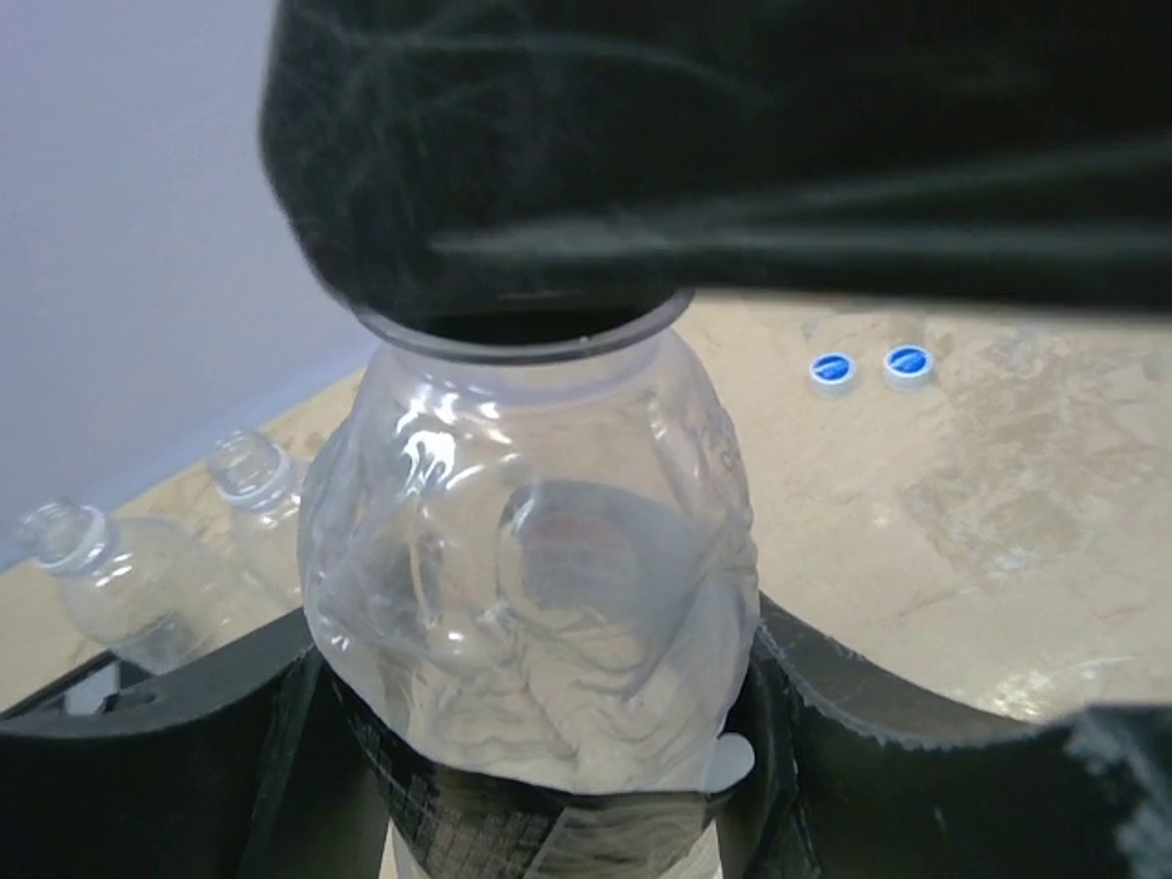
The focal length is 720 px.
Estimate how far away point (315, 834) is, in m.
0.088
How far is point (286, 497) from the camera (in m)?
0.314
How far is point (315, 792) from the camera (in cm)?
8.8
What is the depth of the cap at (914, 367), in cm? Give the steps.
Actual span ≈ 3.1 cm
Endpoints: (885, 367), (933, 367)
Span in the image = 933 − 885 = 48 px
Distance = focal length × actual span / span in the image = 720 × 3.1 / 48 = 46.5 cm
